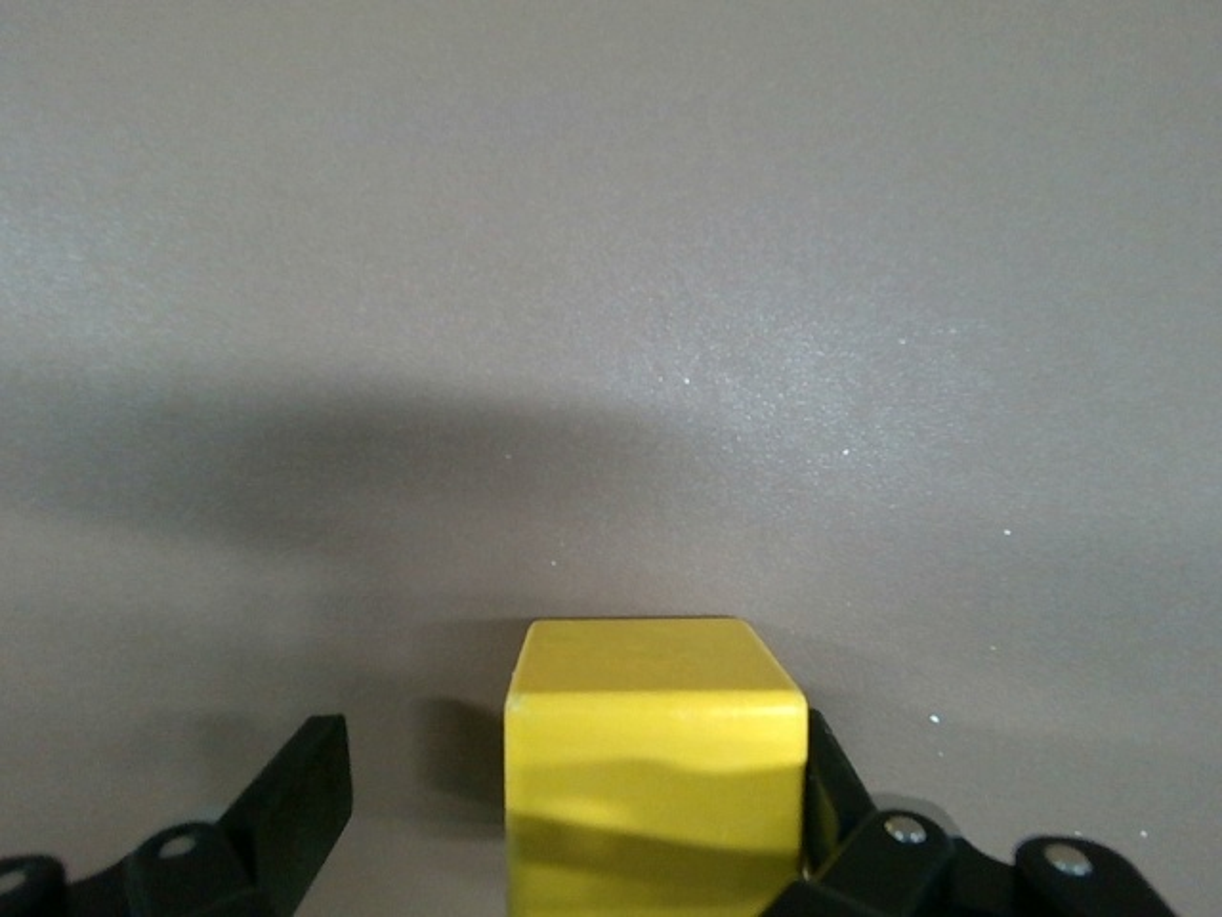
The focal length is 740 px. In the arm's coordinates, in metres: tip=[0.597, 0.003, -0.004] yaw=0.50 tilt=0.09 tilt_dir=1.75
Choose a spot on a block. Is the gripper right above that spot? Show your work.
Block: pixel (653, 767)
Spot straight below the gripper: (567, 730)
Gap right in the image ≈ 0.015 m
Gap up in the image ≈ 0.011 m, after correcting for the viewing angle (in raw pixels, the point is below the landing spot)
Image right, in the arm's axes = (cos(yaw), sin(yaw)) = (cos(0.50), sin(0.50)) = (0.878, 0.479)
Image up, in the arm's axes = (-sin(yaw), cos(yaw)) = (-0.479, 0.878)
Move = gap right × image right + gap up × image up = 0.015 × (0.878, 0.479) + 0.011 × (-0.479, 0.878) = (0.008, 0.017) m
Target = tip + move = (0.597, 0.003) + (0.008, 0.017) = (0.605, 0.020) m
Distance to move = √(0.008² + 0.017²) = 0.019 m
Lined up (within 0.02 m)? 0.019 < 0.02, so yes
